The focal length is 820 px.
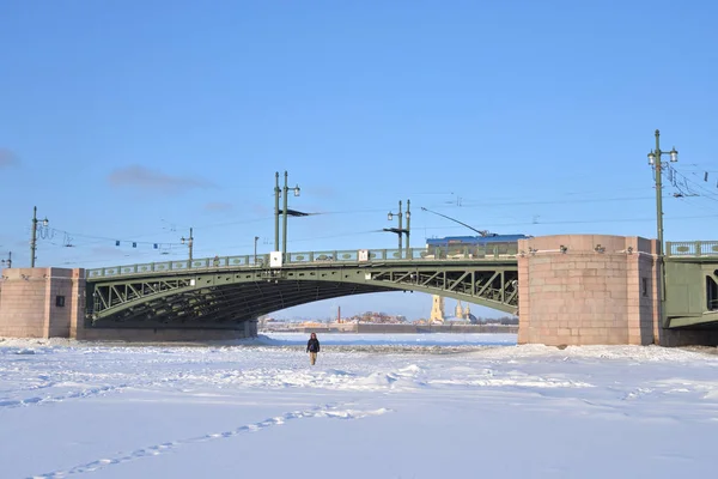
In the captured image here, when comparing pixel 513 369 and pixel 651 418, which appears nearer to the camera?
pixel 651 418

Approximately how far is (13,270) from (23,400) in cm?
5695

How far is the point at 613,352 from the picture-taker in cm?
3941

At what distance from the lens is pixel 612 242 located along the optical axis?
144 feet

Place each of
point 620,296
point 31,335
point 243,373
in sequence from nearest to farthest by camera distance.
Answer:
1. point 243,373
2. point 620,296
3. point 31,335

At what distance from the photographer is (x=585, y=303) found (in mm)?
43594

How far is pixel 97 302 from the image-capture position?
71.5m

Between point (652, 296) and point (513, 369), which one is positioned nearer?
point (513, 369)

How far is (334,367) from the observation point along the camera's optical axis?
31.8m

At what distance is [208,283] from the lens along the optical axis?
62.9 meters

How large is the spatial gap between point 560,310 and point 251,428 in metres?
33.3

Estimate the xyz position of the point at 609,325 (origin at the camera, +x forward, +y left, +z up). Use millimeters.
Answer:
(43219, -13227, -4514)

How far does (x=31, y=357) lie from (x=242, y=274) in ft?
74.6

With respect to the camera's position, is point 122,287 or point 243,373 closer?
point 243,373

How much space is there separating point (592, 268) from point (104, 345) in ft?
123

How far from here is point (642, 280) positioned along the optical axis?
44.2 meters

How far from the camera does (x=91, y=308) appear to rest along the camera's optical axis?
70.9 metres

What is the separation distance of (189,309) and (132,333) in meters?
5.53

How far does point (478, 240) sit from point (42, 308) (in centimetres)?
3703

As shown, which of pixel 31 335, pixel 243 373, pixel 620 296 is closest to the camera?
pixel 243 373

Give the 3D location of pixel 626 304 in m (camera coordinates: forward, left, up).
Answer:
(43.72, -14.27, -3.48)

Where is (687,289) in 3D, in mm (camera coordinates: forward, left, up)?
(45250, -18145, -2743)

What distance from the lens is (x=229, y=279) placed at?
62.3 m
